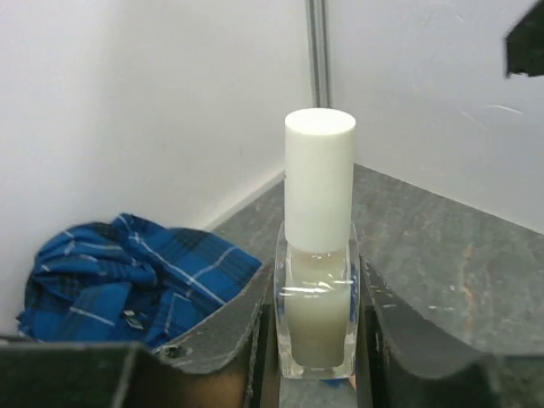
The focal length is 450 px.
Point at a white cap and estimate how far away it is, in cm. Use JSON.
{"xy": [320, 133], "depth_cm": 9.1}
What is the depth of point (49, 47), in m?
0.498
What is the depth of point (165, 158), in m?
0.676
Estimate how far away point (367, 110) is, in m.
0.868
